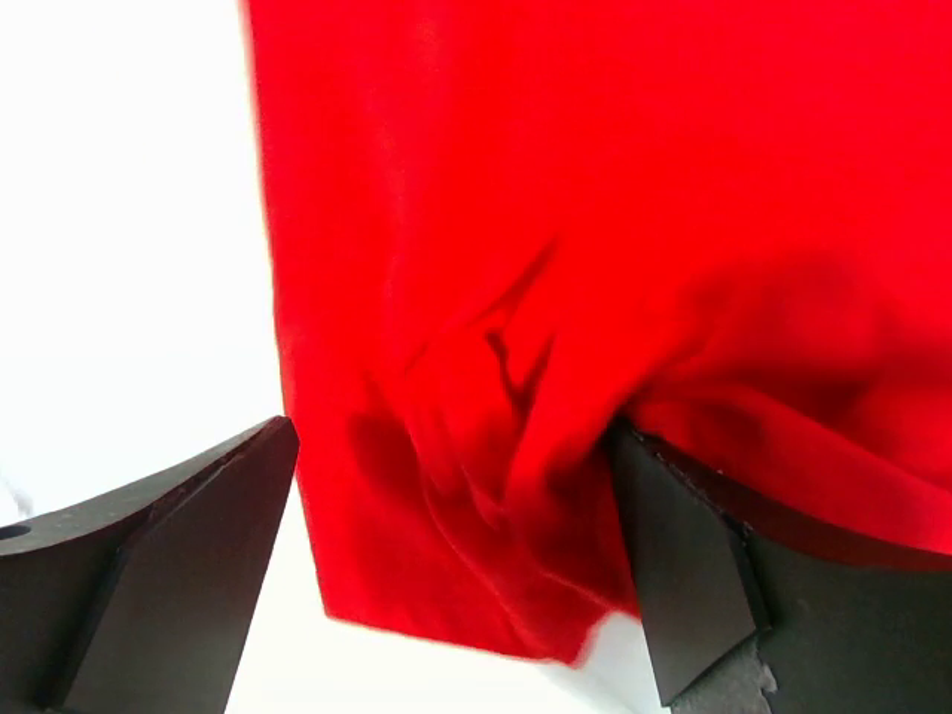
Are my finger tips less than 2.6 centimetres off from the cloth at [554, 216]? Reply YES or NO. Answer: NO
